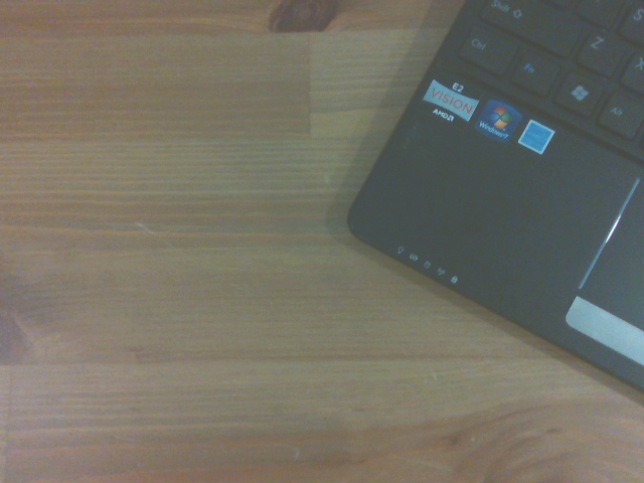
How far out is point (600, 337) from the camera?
0.23 meters

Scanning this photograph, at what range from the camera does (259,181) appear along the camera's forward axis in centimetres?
25.3

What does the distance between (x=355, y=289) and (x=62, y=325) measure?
0.390 ft

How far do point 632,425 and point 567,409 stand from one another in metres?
0.03

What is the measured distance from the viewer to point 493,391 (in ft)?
0.77

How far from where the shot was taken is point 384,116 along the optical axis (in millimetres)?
255

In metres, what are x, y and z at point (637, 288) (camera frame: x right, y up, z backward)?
(0.121, -0.015, -0.234)

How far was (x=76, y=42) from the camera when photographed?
0.27m

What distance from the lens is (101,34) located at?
26.6 centimetres

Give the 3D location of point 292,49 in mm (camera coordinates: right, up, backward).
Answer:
(-11, 85, -262)

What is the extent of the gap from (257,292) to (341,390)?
5.1 centimetres

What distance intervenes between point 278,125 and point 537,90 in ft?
0.35

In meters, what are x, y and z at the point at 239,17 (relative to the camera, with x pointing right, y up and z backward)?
(-0.034, 0.100, -0.265)

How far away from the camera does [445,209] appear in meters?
0.24

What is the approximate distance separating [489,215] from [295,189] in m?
0.08

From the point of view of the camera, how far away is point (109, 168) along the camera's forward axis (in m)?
0.26

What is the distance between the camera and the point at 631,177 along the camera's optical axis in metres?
0.24

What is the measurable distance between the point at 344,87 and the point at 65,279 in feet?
0.46
